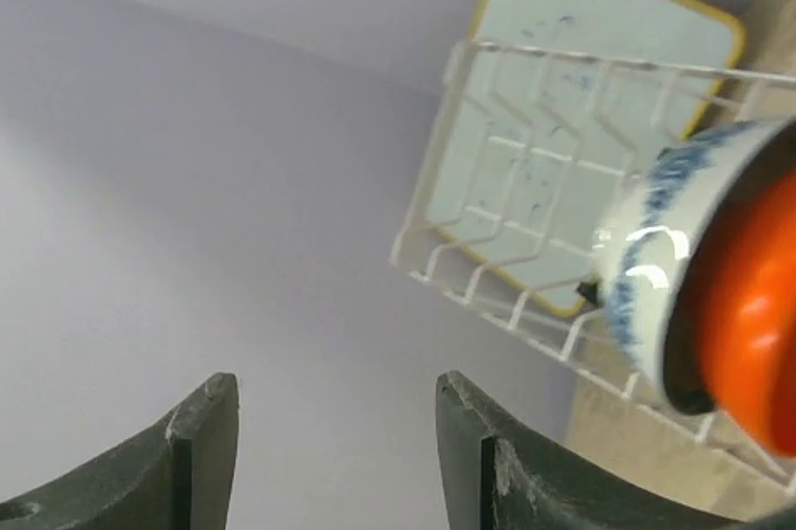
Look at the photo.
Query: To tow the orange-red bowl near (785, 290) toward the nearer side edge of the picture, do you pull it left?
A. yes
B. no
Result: B. no
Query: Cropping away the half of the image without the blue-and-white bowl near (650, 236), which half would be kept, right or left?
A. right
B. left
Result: A. right
